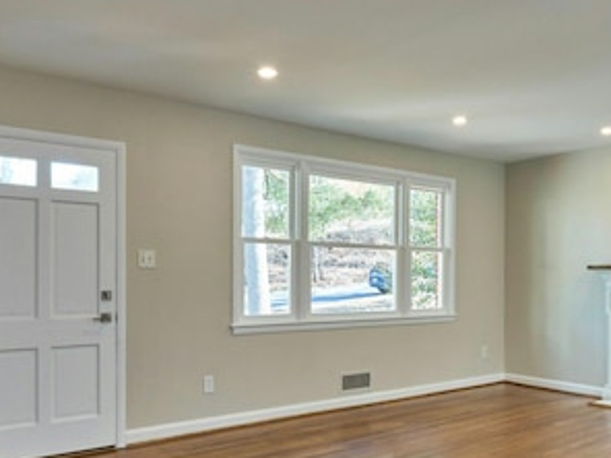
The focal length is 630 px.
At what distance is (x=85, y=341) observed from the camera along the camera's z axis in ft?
13.7

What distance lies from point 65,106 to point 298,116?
5.84ft

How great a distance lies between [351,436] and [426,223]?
2.60 meters

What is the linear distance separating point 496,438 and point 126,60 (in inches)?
142

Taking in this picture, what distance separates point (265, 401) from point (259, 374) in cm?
23

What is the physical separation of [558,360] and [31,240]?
5.18 metres

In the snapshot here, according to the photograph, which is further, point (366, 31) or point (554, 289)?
point (554, 289)

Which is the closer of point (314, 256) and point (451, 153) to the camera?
point (314, 256)

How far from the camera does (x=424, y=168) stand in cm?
632

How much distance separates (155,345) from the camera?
14.7 ft

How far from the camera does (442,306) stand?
647 centimetres

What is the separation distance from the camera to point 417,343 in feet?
20.2

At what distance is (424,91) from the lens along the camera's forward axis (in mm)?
4499

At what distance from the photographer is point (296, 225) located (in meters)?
5.33

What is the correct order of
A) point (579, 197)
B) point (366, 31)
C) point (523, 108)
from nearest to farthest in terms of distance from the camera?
point (366, 31)
point (523, 108)
point (579, 197)

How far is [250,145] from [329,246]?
1.14m

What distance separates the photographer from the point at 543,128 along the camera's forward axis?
5525 millimetres

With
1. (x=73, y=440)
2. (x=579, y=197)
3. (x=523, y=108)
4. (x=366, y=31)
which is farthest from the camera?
(x=579, y=197)

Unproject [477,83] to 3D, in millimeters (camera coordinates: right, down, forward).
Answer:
(1160, -966, 4305)

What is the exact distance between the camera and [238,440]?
4.44 m

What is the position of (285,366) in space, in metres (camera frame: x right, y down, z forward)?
(-0.16, 1.15, 5.17)

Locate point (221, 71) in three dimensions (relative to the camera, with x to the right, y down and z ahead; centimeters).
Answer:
(-53, -98, 406)

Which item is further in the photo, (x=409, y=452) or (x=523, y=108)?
(x=523, y=108)
